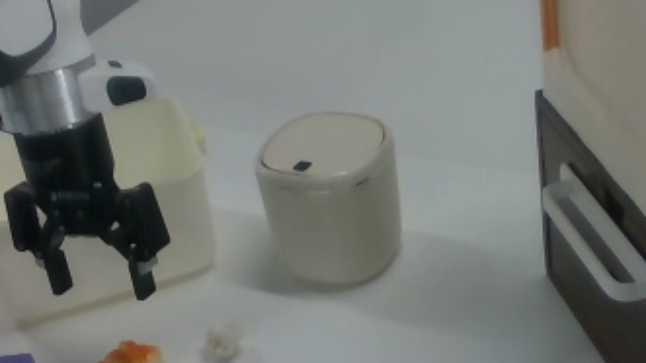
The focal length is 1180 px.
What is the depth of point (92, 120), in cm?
100.4
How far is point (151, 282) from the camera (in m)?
1.03
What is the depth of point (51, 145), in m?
0.97
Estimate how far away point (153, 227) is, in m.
1.01
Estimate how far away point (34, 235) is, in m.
1.07
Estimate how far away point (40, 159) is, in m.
0.97
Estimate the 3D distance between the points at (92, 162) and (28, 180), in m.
0.06
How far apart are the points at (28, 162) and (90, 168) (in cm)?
5.1
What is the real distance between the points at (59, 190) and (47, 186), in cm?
1.0
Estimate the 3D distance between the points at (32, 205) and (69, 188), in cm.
8.0
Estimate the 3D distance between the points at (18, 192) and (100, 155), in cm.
10.2
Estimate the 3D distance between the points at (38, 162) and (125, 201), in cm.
7.8
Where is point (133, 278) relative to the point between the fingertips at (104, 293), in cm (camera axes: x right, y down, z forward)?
3.4, -1.6, -3.8
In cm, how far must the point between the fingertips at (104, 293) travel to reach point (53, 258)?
5.6
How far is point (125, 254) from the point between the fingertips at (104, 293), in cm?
6.7
